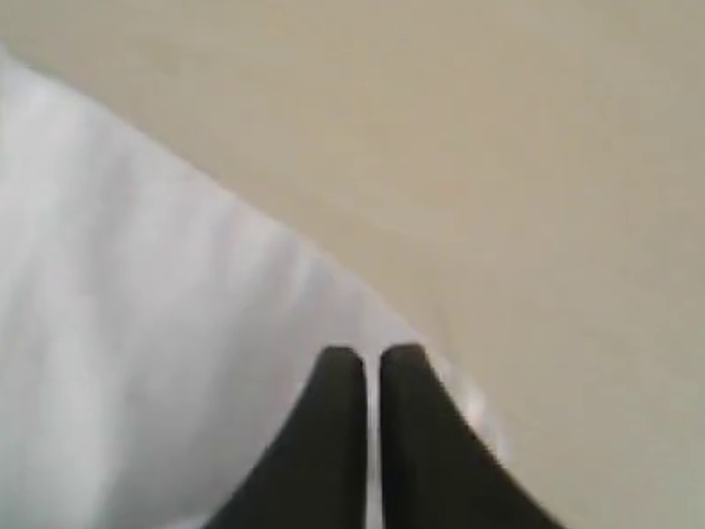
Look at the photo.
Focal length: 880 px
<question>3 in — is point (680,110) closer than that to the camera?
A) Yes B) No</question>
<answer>B</answer>
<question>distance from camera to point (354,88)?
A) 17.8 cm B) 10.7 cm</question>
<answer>A</answer>
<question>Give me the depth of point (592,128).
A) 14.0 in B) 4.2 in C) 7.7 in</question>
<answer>C</answer>
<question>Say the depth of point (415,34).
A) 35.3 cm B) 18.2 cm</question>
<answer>B</answer>
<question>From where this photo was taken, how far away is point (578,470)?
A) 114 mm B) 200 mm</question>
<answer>B</answer>
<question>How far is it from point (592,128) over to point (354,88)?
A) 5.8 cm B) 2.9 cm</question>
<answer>A</answer>
